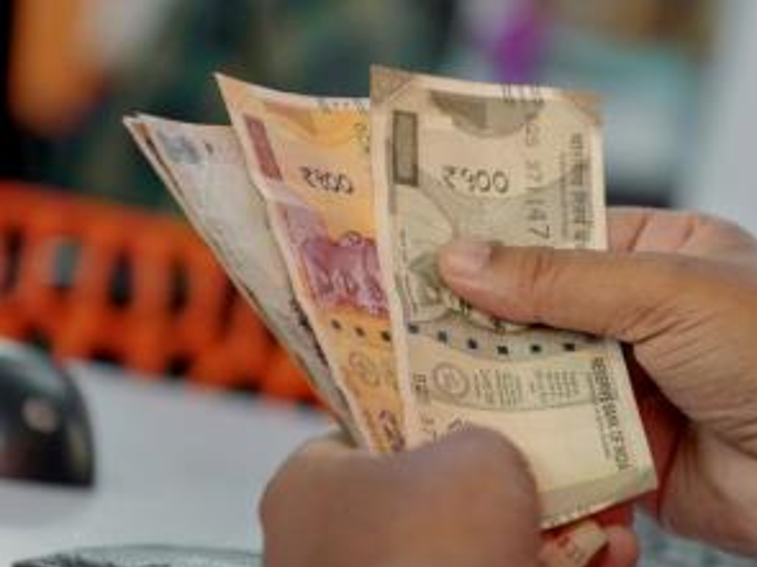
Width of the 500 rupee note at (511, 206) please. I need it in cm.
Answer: around 6.2 centimeters
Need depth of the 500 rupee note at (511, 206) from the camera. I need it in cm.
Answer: around 81.8 centimeters
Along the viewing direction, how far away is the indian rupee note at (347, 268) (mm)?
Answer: around 802 millimeters
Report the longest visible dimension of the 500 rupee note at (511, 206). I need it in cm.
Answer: around 13.1 centimeters
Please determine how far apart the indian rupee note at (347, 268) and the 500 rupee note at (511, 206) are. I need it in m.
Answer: around 0.051 meters
